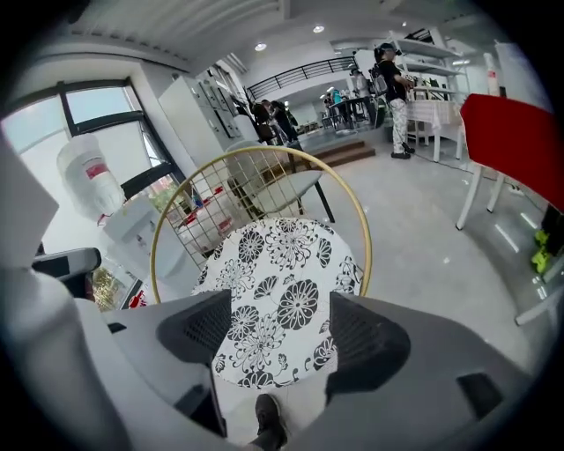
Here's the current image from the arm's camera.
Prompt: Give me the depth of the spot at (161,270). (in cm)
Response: 54.3

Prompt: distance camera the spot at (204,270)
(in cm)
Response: 35.4

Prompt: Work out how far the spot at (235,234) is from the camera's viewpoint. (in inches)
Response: 15.5

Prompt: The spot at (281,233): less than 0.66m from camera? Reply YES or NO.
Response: YES

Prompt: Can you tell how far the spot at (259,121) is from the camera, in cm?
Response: 235.9

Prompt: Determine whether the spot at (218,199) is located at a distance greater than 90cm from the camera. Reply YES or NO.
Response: YES

